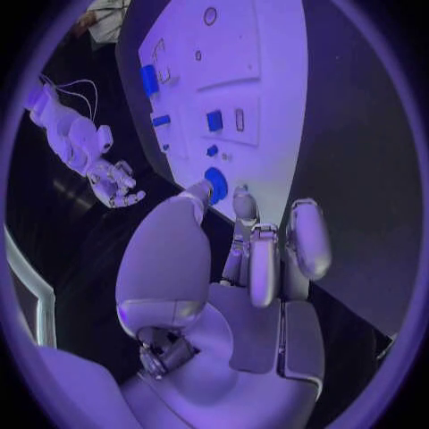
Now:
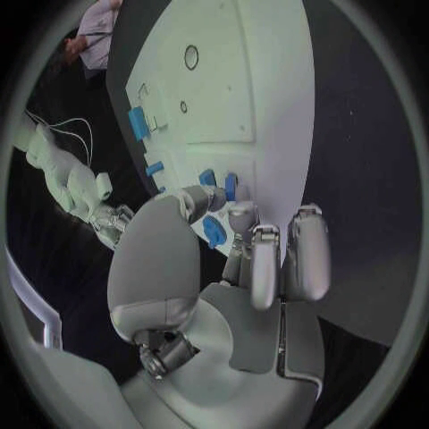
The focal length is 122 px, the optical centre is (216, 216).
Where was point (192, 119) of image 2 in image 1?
[205, 65]
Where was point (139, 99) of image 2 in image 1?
[154, 55]
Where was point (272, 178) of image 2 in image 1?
[275, 112]
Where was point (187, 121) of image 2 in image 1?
[200, 68]
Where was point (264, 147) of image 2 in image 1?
[268, 84]
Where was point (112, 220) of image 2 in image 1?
[109, 170]
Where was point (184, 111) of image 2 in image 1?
[198, 59]
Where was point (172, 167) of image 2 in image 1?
[179, 117]
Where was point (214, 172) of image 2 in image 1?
[221, 112]
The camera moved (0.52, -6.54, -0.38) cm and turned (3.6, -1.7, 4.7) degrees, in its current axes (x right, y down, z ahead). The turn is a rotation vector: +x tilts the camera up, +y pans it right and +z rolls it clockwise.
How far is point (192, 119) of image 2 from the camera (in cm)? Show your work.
Match in image 1: (205, 65)
Lens distortion: too large to triangulate
Depth by eye ~ 13.9 cm
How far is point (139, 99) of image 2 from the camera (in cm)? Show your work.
Match in image 1: (154, 55)
Lens distortion: too large to triangulate
Depth by eye ~ 18.5 cm
